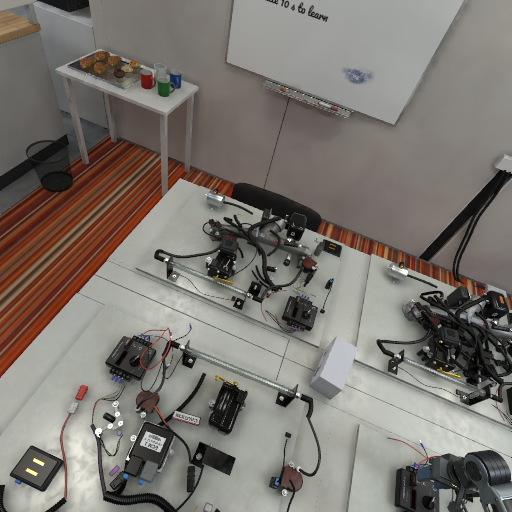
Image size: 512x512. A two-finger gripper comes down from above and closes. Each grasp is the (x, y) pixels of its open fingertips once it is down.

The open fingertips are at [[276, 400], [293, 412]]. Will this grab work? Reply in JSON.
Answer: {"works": false, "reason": "misses"}

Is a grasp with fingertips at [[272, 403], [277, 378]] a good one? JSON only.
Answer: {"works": false, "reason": "misses"}

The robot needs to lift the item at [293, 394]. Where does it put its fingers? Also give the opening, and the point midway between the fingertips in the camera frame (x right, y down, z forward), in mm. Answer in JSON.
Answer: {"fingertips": [[289, 407], [294, 381]], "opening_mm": 84, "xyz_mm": [115, 442, 1065]}

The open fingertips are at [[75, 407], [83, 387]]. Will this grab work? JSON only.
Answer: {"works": false, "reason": "blocked"}

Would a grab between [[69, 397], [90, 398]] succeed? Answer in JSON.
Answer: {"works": true}

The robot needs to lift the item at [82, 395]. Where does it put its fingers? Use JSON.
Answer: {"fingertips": [[73, 391], [90, 394]]}

